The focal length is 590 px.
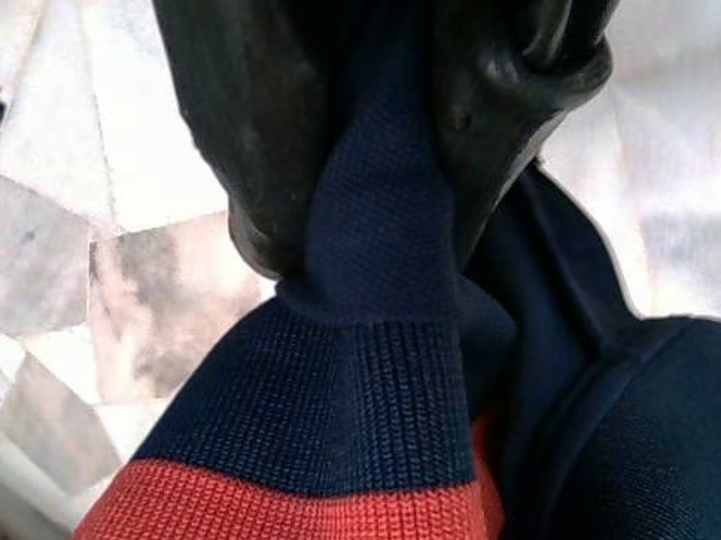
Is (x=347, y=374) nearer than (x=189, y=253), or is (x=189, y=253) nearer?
(x=347, y=374)

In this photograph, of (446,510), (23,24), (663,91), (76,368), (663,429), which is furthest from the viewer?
(76,368)

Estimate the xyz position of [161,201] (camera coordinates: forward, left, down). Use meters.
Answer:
(0.841, 0.285, -0.097)

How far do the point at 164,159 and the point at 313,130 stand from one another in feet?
2.674

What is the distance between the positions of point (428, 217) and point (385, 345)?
0.57 inches

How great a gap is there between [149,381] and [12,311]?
0.268m

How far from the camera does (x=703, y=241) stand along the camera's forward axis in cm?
72.8

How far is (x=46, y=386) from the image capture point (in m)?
1.022

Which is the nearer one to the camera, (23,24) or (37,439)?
(23,24)

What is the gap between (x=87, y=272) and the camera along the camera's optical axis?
91.2cm

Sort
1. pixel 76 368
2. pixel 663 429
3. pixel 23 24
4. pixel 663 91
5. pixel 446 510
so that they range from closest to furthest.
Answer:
pixel 446 510 < pixel 663 429 < pixel 663 91 < pixel 23 24 < pixel 76 368

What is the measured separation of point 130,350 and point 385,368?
0.973m

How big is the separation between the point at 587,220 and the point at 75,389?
3.473 ft

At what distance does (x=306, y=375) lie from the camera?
72mm

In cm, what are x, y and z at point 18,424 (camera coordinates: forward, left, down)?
(107.4, 65.3, 29.5)

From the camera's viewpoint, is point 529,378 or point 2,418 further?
point 2,418

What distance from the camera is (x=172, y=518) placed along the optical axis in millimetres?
64

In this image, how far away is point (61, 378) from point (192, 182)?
0.468m

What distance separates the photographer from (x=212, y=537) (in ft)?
0.207

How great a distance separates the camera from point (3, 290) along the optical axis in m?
0.962

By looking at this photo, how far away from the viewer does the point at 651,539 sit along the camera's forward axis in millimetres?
95

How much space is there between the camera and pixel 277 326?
0.248 ft

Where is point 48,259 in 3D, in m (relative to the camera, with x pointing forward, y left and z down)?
(0.918, 0.498, -0.017)
